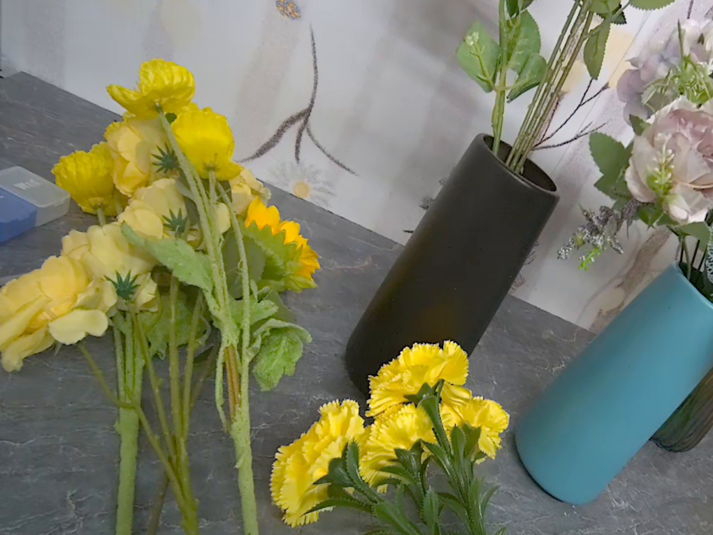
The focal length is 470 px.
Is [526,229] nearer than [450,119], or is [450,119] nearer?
[526,229]

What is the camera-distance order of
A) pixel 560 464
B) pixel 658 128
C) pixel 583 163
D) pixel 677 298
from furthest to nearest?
pixel 583 163 > pixel 560 464 > pixel 677 298 > pixel 658 128

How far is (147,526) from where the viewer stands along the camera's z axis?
26.5 centimetres

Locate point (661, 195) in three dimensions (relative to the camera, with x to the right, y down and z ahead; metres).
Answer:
(0.153, -0.036, 0.212)

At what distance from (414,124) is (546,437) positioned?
1.217ft

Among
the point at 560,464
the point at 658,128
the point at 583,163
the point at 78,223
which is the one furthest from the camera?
the point at 583,163

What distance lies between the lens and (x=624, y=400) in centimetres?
31.8

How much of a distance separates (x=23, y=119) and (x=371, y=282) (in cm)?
32.0

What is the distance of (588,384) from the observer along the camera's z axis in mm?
341

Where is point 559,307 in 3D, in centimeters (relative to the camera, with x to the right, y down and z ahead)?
(31.8, 5.6, 68.3)

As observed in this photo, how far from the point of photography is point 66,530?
25.5 centimetres

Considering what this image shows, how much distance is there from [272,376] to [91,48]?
415 millimetres

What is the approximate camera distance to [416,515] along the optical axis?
315mm

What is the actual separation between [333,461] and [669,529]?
374 mm

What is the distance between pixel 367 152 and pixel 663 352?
0.405 m

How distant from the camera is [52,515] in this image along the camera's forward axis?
0.850ft

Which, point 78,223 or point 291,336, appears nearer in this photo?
point 291,336

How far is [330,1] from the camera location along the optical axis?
530 millimetres

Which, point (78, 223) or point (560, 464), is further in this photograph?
point (78, 223)

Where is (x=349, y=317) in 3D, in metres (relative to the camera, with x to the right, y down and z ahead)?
(-0.003, 0.046, 0.460)

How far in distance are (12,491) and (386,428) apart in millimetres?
185

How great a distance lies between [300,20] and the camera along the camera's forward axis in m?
0.541

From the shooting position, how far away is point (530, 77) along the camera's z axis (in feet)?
1.083
